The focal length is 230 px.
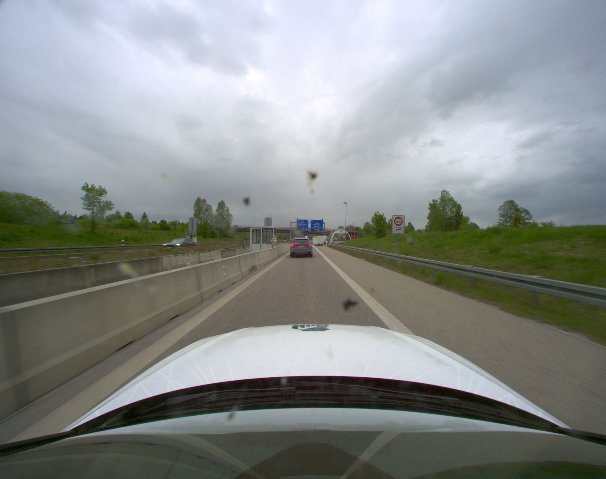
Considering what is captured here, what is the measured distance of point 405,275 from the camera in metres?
9.40

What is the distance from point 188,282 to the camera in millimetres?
5174

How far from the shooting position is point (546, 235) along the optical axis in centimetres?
1184

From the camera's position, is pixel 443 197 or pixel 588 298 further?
pixel 443 197

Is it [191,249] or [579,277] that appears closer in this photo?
[579,277]

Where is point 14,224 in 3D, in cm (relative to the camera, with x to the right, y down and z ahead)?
(-3249, -147, 2513)

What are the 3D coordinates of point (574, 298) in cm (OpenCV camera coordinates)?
(466, 103, 396)

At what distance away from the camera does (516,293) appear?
5.44m

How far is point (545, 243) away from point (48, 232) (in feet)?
145

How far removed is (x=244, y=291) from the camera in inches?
270

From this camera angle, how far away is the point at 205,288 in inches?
235

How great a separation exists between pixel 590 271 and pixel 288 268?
35.3 ft

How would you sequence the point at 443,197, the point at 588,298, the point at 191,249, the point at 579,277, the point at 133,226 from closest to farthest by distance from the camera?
the point at 588,298 < the point at 579,277 < the point at 191,249 < the point at 443,197 < the point at 133,226

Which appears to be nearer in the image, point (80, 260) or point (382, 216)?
point (80, 260)

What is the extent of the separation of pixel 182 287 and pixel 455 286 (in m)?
7.55

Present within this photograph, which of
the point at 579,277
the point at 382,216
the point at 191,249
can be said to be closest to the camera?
the point at 579,277

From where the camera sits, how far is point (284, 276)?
956 cm

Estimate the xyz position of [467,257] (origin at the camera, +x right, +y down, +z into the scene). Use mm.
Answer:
(8987, 1065, 12726)

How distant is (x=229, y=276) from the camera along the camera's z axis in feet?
25.7

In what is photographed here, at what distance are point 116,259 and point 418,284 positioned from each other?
10.6 metres

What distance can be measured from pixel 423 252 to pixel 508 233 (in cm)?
533

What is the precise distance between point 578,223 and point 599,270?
318 inches

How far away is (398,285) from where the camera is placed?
7.39m
